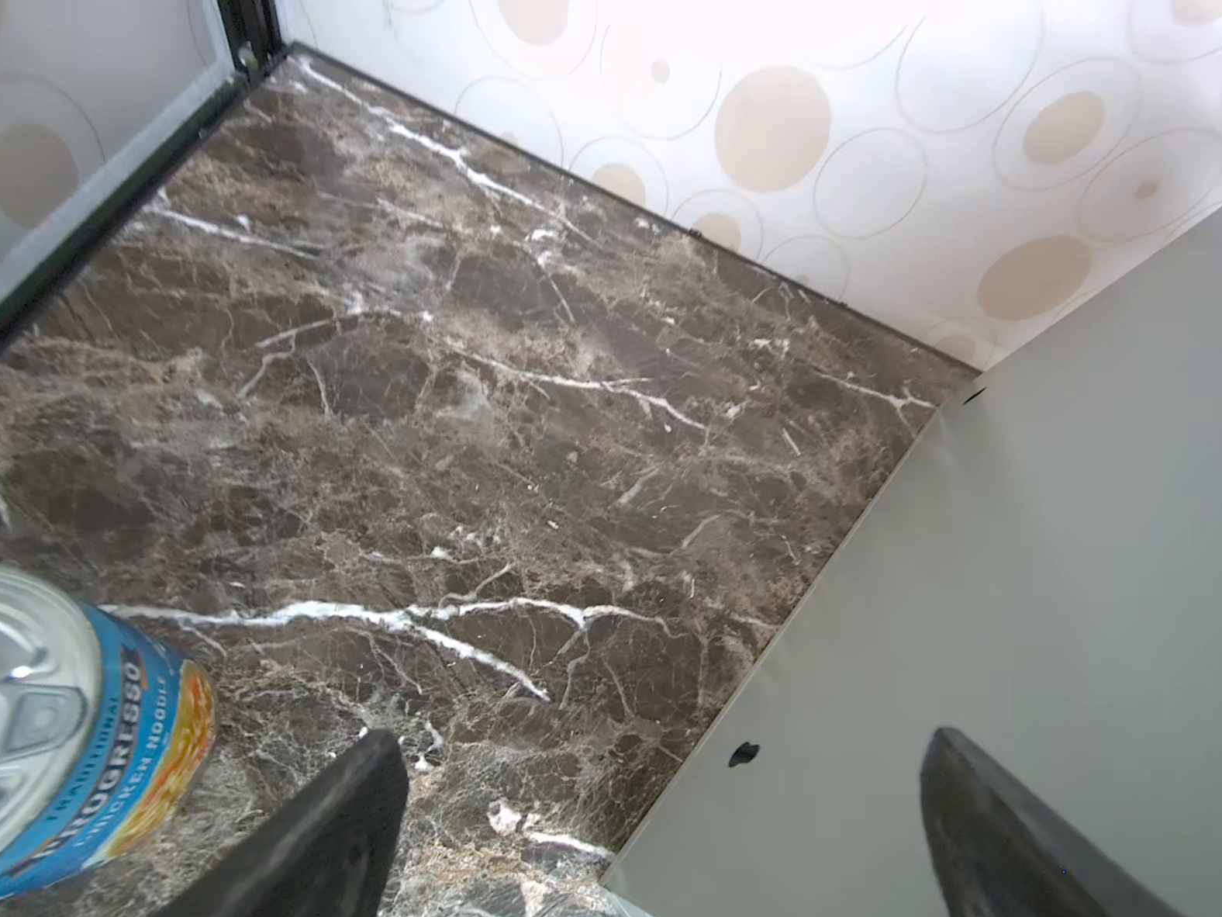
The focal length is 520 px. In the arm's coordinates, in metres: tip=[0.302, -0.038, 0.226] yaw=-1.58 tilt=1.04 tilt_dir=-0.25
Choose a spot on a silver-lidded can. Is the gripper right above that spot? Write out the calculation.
Silver-lidded can: pixel (70, 712)
Spot straight below the gripper: (493, 787)
Error right in the picture: about -0.132 m
Error up in the picture: about 0.016 m
Picture right, in the arm's axes = (cos(yaw), sin(yaw)) = (cos(-1.58), sin(-1.58)) = (-0.009, -1.000)
Picture up, in the arm's axes = (-sin(yaw), cos(yaw)) = (1.000, -0.009)
Move = error right * picture right + error up * picture up = -0.132 * (-0.009, -1.000) + 0.016 * (1.000, -0.009) = (0.017, 0.132) m
New position = tip + move = (0.302, -0.038) + (0.017, 0.132) = (0.319, 0.094) m
Length of the move = sqrt(0.017^2 + 0.132^2) = 0.133 m
Lined up (within 0.02 m)? 0.133 >= 0.02, so no
